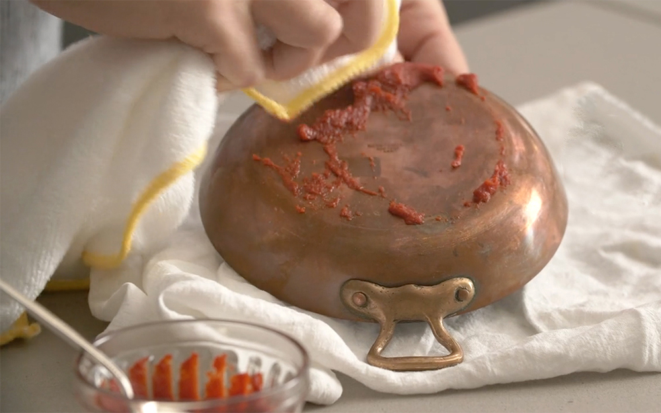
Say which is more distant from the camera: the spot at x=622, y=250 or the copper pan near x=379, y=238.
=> the spot at x=622, y=250
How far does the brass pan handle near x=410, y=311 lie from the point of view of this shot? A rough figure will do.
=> 692 millimeters
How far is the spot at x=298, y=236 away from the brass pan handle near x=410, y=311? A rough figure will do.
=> 73 millimeters
